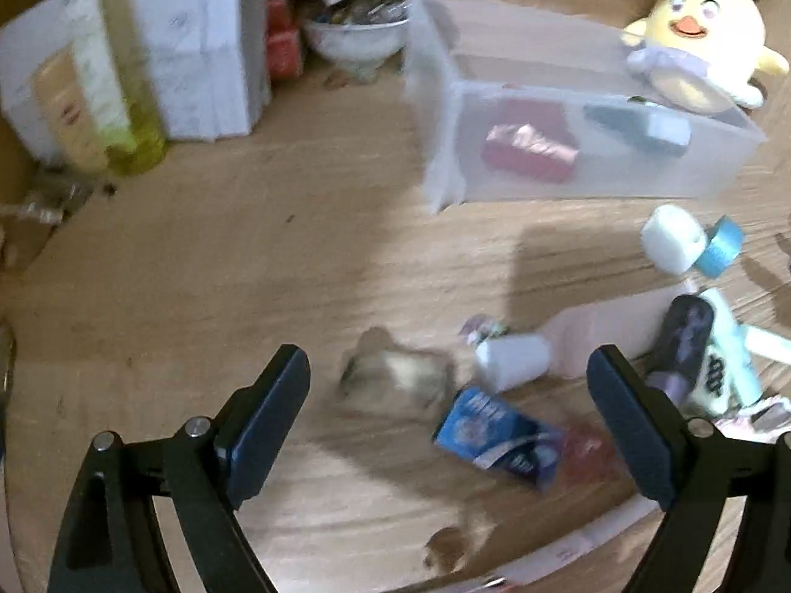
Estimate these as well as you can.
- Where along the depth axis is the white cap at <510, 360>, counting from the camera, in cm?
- Approximately 13.4 centimetres.
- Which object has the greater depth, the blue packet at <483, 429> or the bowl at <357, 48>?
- It's the bowl.
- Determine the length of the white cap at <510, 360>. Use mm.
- I'd guess 29 millimetres.
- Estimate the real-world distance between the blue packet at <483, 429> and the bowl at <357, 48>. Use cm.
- Close to 27.6 centimetres.
